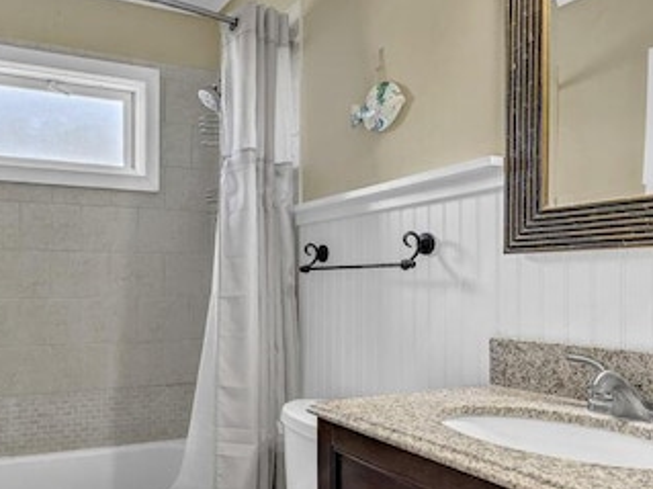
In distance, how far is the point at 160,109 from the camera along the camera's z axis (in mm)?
2737

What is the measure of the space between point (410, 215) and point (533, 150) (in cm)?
41

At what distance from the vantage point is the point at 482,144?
1.56 m

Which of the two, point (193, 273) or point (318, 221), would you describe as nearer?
point (318, 221)

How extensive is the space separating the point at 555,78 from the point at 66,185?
1946mm

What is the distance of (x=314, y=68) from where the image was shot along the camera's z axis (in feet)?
7.26

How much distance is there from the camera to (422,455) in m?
0.90

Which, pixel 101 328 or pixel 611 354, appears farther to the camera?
pixel 101 328

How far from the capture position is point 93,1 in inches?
103

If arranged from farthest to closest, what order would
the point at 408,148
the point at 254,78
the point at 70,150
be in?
the point at 70,150 → the point at 254,78 → the point at 408,148

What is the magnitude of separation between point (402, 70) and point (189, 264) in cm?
141

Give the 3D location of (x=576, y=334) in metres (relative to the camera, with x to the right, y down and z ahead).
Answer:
(0.51, 0.20, 1.33)

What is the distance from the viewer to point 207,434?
202 cm

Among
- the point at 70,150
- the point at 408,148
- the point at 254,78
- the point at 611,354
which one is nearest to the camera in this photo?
the point at 611,354

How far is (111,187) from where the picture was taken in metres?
2.56

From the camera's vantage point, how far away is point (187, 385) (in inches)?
107

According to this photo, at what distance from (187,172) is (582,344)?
1991 mm

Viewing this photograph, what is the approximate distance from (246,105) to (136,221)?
0.89m

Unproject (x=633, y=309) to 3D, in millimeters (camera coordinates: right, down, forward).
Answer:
(572, 133, 1243)

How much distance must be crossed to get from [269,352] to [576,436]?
1.11 m

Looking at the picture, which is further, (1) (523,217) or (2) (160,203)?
(2) (160,203)

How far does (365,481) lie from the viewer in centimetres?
103

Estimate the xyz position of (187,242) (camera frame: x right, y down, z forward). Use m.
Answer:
(-0.69, -0.01, 2.77)
